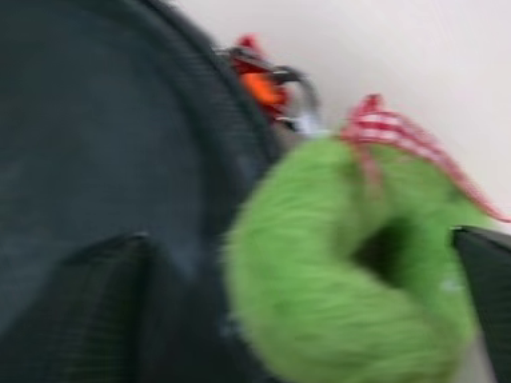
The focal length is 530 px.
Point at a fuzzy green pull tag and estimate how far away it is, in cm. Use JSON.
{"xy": [352, 270], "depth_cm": 9.0}
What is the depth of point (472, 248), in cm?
8.9
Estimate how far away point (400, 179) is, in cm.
11.0
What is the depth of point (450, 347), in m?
0.089
